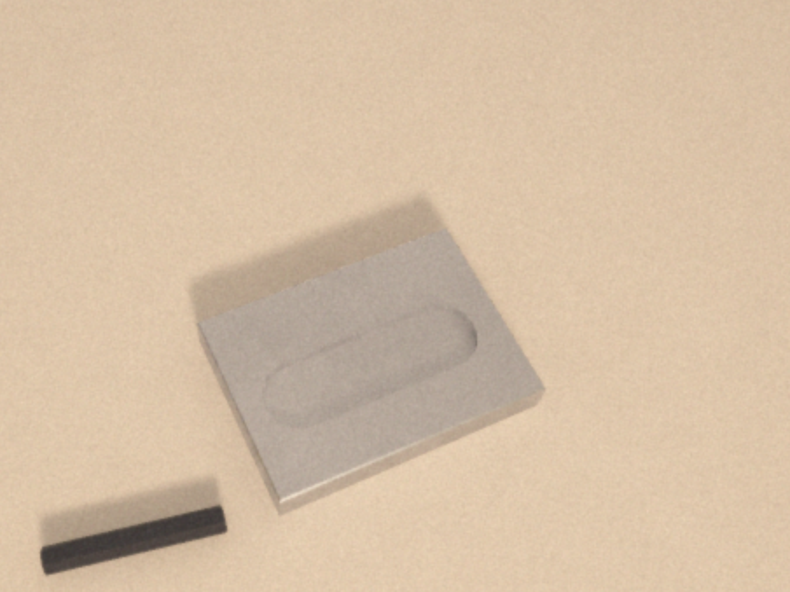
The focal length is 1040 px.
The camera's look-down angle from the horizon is 60°.
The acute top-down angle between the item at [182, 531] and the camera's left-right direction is 17°.
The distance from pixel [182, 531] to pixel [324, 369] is 2.1 in.
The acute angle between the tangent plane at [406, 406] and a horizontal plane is 0°.
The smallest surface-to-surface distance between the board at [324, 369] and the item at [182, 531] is 0.5 in.
